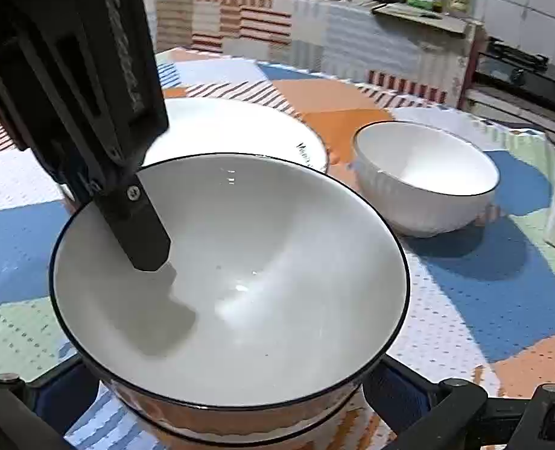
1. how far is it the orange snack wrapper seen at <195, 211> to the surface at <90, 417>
I don't see any orange snack wrapper in this image.
2. Can the camera see the held bowl right now? Answer yes or no.
yes
3. how about the surface at <521, 188>, is it farther than 30cm from the camera
Answer yes or no.
yes
